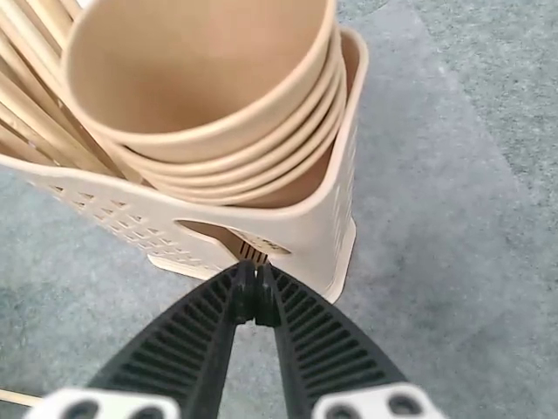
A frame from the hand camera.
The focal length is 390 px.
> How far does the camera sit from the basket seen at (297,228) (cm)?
12.3 centimetres
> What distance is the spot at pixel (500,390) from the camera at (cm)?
22.5 centimetres
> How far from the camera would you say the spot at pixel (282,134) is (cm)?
9.7 centimetres
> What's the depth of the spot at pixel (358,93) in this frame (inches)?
4.8 inches
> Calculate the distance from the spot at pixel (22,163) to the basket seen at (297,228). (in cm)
10.0 centimetres
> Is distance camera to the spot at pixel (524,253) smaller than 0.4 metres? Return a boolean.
true
